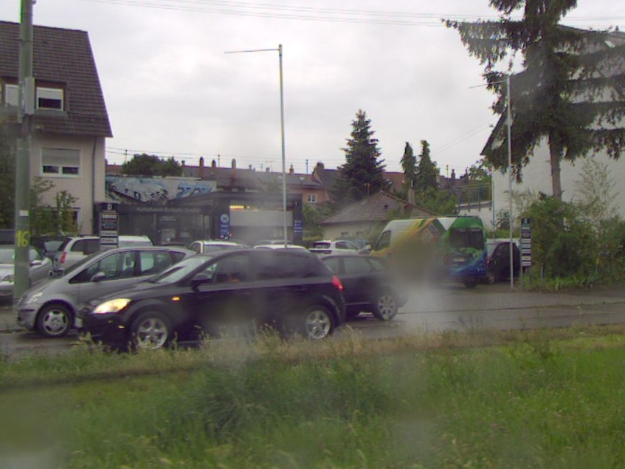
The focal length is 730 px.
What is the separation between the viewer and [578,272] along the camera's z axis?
25611mm

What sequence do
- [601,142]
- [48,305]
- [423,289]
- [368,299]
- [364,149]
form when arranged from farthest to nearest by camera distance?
1. [364,149]
2. [601,142]
3. [423,289]
4. [368,299]
5. [48,305]

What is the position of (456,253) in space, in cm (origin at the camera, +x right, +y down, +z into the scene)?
(493, 63, 2516)

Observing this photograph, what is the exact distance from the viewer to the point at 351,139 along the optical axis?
62815 mm

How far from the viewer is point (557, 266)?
26.9m

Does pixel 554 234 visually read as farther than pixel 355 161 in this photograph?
No

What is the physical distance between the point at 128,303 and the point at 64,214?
26.6 m

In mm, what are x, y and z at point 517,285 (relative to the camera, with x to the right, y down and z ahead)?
(6742, 1612, 24138)

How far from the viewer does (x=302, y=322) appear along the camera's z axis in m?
11.5

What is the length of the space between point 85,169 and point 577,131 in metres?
23.9

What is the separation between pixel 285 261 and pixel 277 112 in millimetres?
8702

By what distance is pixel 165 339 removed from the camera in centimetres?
908

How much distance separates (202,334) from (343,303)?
127 inches

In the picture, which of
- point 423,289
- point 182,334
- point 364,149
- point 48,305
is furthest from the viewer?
point 364,149

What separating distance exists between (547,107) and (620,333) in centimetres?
1689

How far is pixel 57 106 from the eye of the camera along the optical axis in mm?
36792

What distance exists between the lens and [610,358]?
23.5ft

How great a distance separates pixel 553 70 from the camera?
86.3ft

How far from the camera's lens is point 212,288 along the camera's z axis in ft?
35.1

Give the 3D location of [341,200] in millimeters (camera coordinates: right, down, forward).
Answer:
(2424, -2817, 62105)

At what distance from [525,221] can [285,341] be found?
1769 centimetres

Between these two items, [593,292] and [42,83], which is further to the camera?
[42,83]

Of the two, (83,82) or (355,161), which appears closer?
(83,82)
